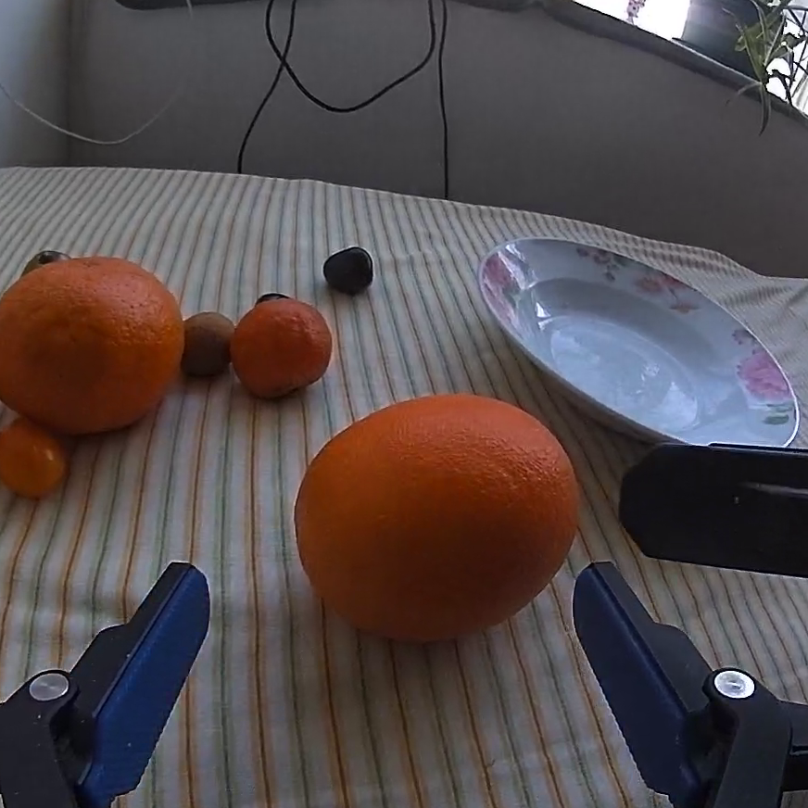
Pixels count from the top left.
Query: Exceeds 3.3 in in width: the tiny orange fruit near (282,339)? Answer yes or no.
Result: no
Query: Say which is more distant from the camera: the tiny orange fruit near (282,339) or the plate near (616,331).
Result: the plate
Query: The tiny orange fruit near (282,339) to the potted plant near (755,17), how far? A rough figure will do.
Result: 66 cm
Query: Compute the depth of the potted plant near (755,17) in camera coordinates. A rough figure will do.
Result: 42 cm
